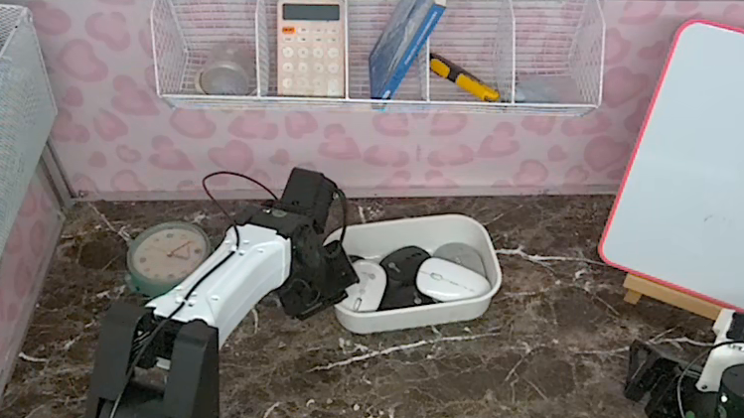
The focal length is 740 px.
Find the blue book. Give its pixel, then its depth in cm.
(409, 28), 90.7 cm
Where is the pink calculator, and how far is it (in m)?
(310, 30), 0.962 m
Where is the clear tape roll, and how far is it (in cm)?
(220, 77), 99.6 cm
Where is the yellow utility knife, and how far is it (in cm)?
(462, 79), 99.1 cm
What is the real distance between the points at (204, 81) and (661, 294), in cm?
69.3
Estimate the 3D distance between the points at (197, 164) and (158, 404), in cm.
70.5
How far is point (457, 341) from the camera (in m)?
1.048
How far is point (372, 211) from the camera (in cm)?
121.7
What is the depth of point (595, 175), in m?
1.251
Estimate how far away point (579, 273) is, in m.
1.125
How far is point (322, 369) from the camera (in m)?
1.028
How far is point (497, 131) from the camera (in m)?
1.181
